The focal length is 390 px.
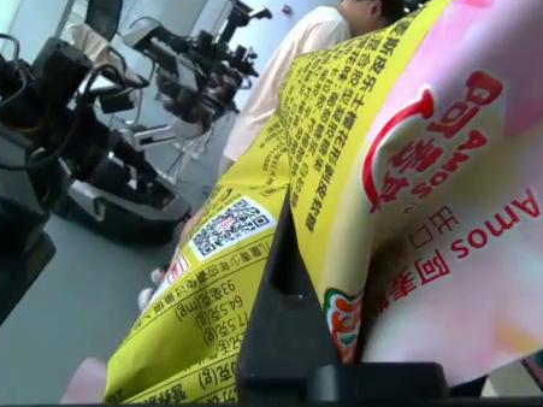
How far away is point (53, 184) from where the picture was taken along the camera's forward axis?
52.2 centimetres

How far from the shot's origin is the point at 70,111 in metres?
0.499

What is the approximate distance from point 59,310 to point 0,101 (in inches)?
47.78

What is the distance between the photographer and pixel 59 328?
1.420 m

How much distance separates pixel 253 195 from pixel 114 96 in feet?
1.548

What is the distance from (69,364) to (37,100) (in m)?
1.137

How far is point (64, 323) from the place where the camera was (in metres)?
1.444

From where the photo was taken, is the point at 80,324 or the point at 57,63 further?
the point at 80,324

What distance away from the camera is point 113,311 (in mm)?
1598

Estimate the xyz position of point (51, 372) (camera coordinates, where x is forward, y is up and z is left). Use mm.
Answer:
(1280, -534, 693)

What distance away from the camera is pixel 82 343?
4.644ft

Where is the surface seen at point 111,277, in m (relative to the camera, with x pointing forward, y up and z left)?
(1.737, -0.320, 0.688)

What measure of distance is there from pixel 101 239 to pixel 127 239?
0.373ft

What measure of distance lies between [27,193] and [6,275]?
0.118 m

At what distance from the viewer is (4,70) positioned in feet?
1.564

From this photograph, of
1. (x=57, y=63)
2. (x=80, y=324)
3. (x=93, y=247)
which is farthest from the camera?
(x=93, y=247)

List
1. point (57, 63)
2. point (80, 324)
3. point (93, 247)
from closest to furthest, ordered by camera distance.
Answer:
point (57, 63) < point (80, 324) < point (93, 247)

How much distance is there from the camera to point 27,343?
1.314 metres

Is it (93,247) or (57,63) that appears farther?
(93,247)

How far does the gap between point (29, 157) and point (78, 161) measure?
0.053 metres

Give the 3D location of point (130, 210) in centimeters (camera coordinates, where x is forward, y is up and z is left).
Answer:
(188.3, -3.1, 65.8)

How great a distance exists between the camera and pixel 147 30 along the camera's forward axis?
60.71 inches
